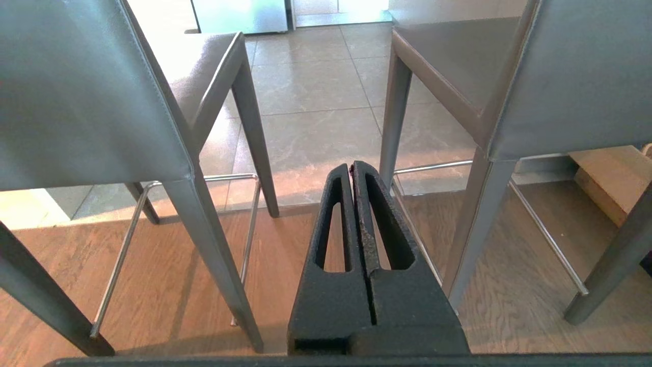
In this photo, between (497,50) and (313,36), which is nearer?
(497,50)

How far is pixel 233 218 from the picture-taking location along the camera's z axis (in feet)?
3.54

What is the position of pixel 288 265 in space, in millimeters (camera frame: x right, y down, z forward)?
(-119, 231, 945)

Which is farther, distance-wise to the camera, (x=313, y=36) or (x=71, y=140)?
(x=313, y=36)

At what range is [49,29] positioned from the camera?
0.27 metres

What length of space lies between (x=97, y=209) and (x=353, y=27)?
6.538ft

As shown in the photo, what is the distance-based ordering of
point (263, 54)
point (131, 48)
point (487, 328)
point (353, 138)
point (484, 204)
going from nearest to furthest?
point (131, 48), point (484, 204), point (487, 328), point (353, 138), point (263, 54)

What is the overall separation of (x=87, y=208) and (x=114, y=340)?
0.54 metres

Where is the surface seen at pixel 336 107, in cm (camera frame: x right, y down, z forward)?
(3.4, -37.2, 157.5)

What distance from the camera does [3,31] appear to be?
27.3 centimetres

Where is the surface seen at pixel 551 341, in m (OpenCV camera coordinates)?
(0.521, 0.368, 0.764)

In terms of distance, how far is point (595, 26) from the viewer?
314mm

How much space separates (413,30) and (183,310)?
2.836 ft

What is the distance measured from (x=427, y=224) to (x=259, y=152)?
1.832 ft

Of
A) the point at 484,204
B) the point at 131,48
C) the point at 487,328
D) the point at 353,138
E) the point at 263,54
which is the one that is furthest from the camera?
the point at 263,54

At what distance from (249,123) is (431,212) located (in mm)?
634

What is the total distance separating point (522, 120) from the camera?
0.38 meters

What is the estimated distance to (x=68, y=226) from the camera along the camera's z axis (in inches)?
41.87

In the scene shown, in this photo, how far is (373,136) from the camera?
55.53 inches

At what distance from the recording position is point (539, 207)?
106.0 cm

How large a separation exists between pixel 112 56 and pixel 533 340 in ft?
3.13

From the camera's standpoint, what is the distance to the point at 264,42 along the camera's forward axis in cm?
223.1
